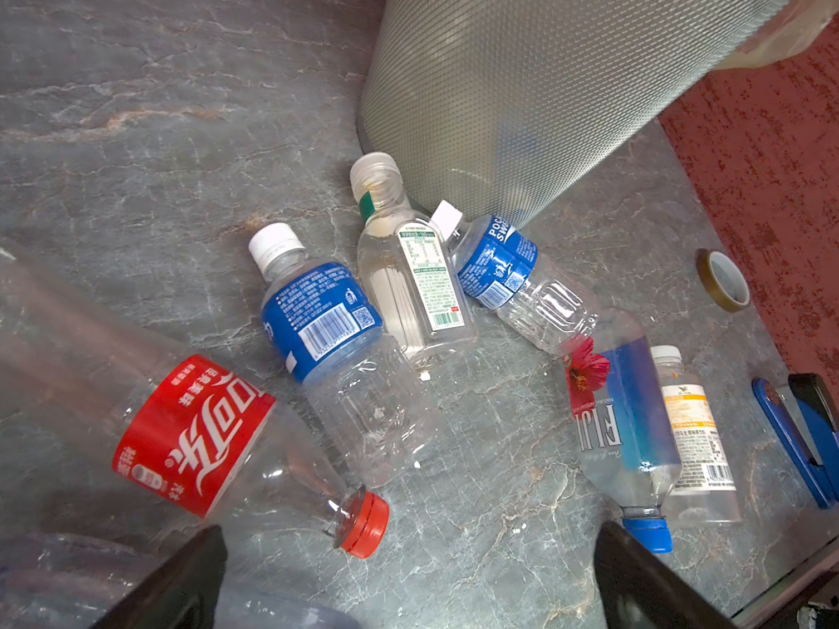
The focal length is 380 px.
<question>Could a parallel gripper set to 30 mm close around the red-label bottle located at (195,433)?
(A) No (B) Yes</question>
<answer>A</answer>
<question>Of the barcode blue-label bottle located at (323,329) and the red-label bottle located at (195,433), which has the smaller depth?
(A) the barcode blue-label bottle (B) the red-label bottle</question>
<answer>B</answer>
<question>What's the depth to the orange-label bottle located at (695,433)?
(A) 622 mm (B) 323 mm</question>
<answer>B</answer>
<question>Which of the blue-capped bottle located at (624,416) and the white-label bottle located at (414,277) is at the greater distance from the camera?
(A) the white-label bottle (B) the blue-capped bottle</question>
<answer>B</answer>
